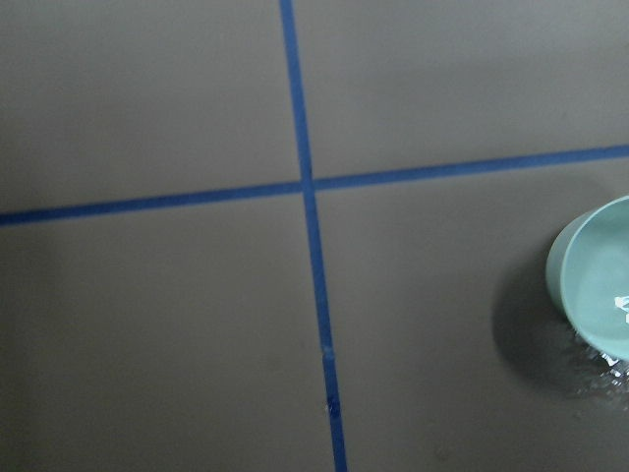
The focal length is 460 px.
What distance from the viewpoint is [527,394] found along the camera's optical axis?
36.5 centimetres

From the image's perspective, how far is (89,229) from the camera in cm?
35.6

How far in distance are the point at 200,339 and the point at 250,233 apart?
93 millimetres

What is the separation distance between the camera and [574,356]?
0.363 meters

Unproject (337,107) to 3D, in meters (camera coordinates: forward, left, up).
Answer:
(0.350, -0.017, 0.100)

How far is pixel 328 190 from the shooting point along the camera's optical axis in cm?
35.4

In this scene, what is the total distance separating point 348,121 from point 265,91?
0.067 m

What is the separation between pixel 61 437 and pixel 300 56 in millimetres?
355

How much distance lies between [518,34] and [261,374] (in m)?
0.328

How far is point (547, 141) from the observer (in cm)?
35.1

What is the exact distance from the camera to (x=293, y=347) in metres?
0.362

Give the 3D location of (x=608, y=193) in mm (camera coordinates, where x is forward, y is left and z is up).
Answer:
(354, -228, 35)

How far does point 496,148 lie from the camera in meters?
0.352

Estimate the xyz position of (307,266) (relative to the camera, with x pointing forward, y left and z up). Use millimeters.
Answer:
(358, 6, -22)

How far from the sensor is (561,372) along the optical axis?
0.363m

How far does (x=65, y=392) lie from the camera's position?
36.4 cm

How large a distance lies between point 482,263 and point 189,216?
0.759 ft

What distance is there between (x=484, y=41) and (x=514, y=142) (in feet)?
0.260
